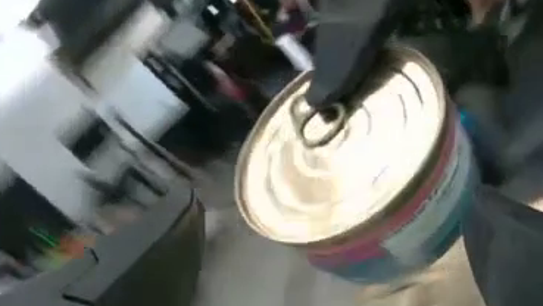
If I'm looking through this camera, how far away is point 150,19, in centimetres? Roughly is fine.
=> About 411 cm from the camera.
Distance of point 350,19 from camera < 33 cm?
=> yes
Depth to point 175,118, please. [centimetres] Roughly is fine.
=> 444 cm, roughly.
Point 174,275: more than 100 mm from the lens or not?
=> no
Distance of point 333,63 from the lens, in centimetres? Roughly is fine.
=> 18 cm or so.
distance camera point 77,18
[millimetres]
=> Somewhere near 4145 mm.
